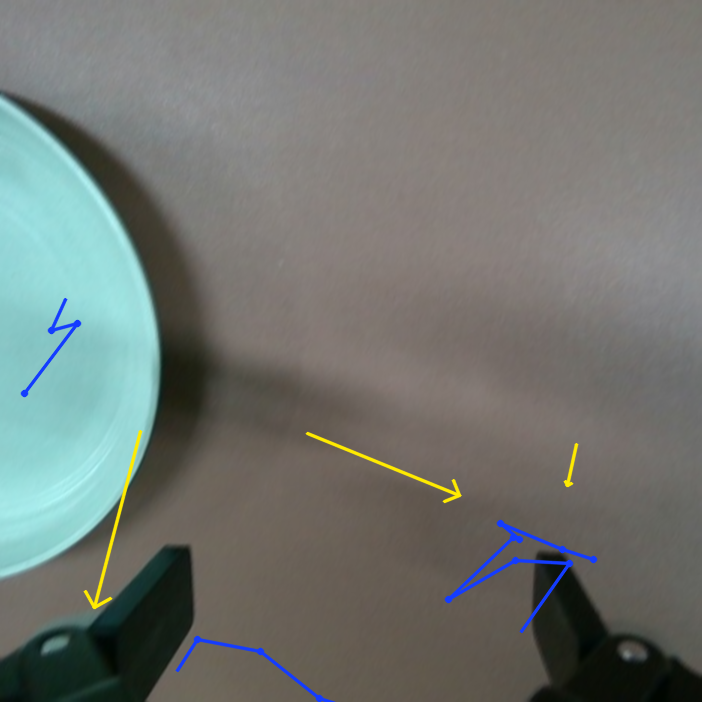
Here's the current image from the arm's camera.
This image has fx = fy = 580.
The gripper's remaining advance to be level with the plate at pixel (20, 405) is 75 millimetres.
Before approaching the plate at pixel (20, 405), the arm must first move 145 millimetres left and 39 millimetres up.
